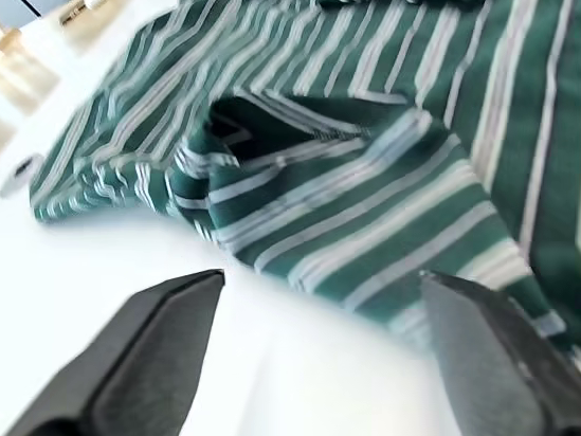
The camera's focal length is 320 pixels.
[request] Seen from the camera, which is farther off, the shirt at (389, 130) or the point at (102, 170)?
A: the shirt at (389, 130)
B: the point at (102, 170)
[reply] B
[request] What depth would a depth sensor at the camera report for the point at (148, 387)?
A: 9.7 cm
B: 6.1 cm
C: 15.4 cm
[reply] B
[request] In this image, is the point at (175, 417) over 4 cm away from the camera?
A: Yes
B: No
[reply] A
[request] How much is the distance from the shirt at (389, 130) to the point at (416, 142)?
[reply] 1.3 cm
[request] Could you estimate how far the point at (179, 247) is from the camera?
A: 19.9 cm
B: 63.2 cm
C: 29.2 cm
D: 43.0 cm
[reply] A
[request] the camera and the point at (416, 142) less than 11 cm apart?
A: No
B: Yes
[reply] A
